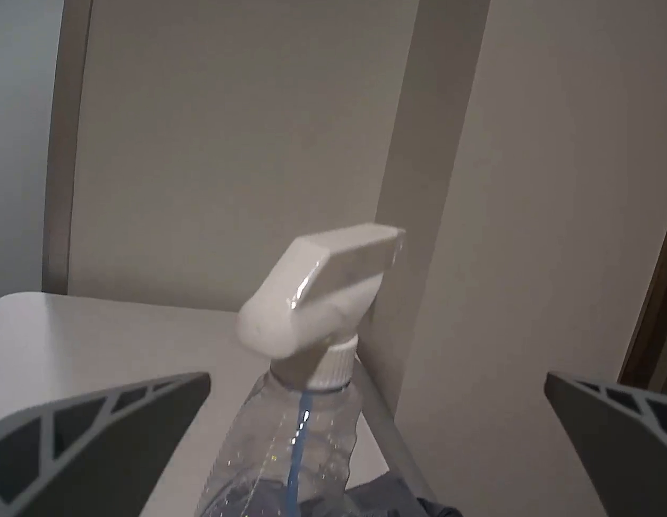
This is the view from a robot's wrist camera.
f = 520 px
In this image, the depth of the surface at [236, 145] is roughly 72.5 cm.
Looking at the surface at [326, 277] and the surface at [462, 237], the camera sits closer to the surface at [326, 277].
When the surface at [504, 181] and the surface at [173, 260] are compared by distance to the camera, the closer is the surface at [504, 181].
